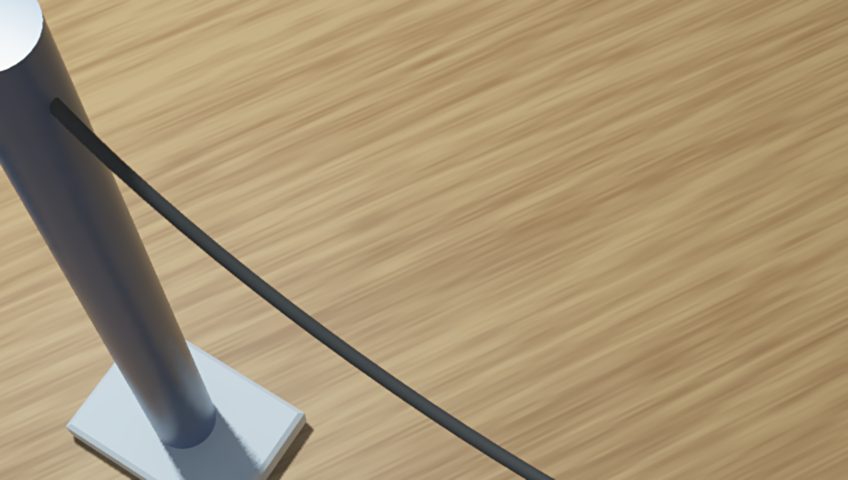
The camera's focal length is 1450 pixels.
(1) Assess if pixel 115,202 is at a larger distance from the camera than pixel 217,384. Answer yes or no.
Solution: No.
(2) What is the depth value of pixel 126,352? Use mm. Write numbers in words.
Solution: Five hundred sixteen millimetres.
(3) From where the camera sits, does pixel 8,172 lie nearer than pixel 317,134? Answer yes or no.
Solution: Yes.
